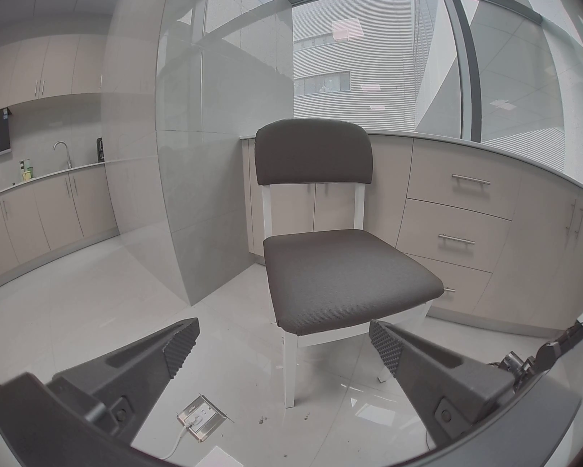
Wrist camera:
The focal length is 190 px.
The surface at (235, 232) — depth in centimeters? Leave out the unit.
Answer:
102.4
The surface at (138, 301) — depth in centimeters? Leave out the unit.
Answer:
79.1
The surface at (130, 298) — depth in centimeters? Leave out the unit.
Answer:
79.8
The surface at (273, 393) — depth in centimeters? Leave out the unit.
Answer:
49.4
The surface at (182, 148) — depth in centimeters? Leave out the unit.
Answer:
62.4
